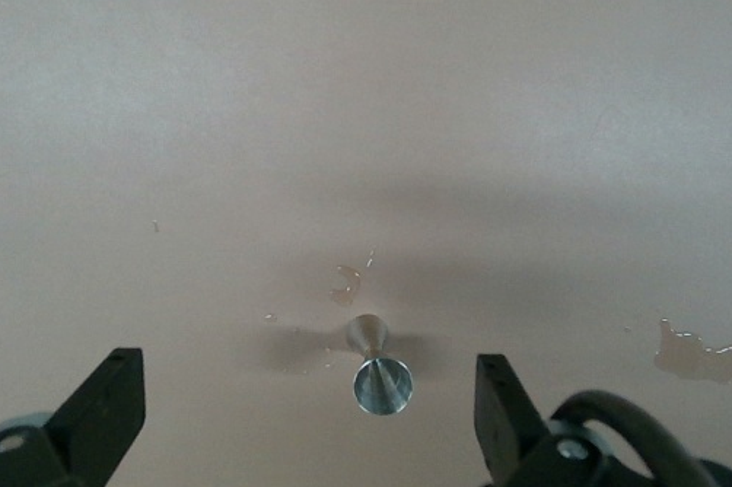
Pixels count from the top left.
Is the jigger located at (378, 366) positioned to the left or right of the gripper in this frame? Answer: Right
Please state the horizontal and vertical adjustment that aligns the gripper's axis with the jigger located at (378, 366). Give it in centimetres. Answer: 3.7cm right, 12.8cm down
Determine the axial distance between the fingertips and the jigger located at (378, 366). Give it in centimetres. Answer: Roughly 29.3cm
